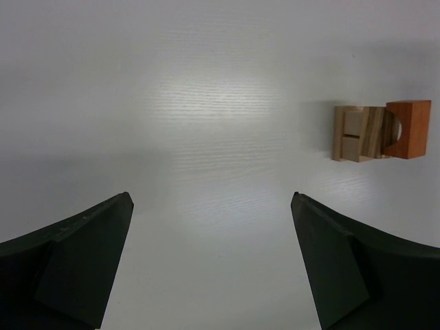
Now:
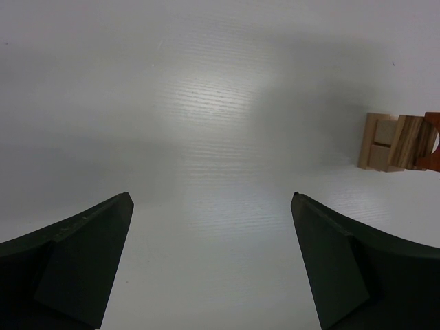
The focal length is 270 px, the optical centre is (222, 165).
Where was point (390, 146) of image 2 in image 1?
[358, 137]
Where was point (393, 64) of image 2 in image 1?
[354, 57]
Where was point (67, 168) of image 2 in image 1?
[44, 199]
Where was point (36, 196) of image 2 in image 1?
[17, 231]
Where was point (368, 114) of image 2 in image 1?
[335, 107]
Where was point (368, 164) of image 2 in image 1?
[341, 156]
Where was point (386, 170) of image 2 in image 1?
[358, 161]
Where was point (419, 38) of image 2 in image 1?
[375, 29]
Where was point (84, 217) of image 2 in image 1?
on the gripper
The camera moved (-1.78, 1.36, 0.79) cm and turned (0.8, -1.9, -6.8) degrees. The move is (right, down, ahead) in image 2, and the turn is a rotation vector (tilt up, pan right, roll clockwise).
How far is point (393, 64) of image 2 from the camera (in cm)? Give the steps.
In image 1: (354, 57)
Lens distortion: small
Without the rotation = (354, 57) rotated by (-0.8, 1.9, 6.8) degrees = (376, 77)
Shift in x = 376 − 393 = -17 px
Pixels from centre = 376 − 222 = 154 px
Depth = (focal length × move right − pixels from centre × move ahead) / shift = (270 × (-1.78) − 154 × 0.79) / (-17) = (-480.6 − 121.66) / (-17) = -602.26 / (-17) = 35.4 cm
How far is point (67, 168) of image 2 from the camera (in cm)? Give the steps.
In image 1: (44, 199)
Lens distortion: small
Without the rotation = (44, 199) rotated by (-0.8, 1.9, 6.8) degrees = (53, 182)
Shift in x = 53 − 67 = -14 px
Pixels from centre = 53 − 222 = -169 px
Depth = (focal length × move right − pixels from centre × move ahead) / shift = (270 × (-1.78) − (-169) × 0.79) / (-14) = (-480.6 − (-133.51)) / (-14) = -347.09 / (-14) = 24.8 cm
